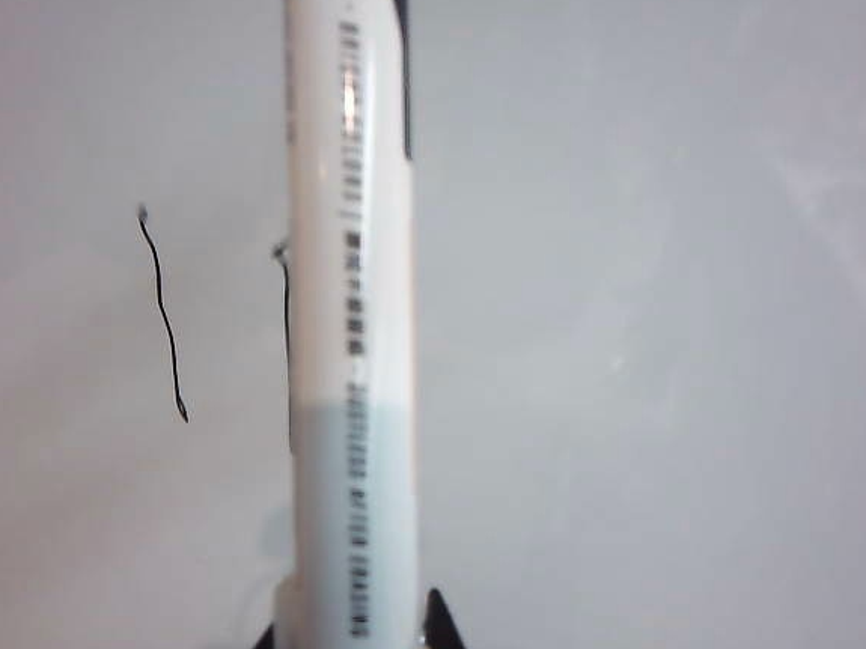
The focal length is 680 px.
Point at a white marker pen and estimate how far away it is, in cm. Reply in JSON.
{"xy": [350, 603], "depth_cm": 7.7}
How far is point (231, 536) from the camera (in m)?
0.45
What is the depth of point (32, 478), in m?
0.46
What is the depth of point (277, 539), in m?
0.44
